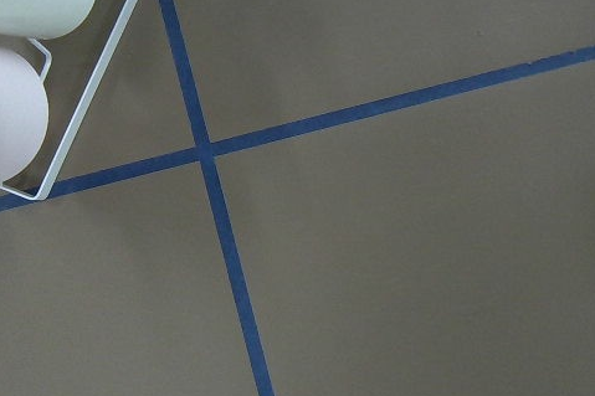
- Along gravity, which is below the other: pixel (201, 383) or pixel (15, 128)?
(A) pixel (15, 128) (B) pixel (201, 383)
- B
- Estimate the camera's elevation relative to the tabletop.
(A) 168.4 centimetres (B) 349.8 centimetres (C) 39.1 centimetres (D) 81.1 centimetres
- C
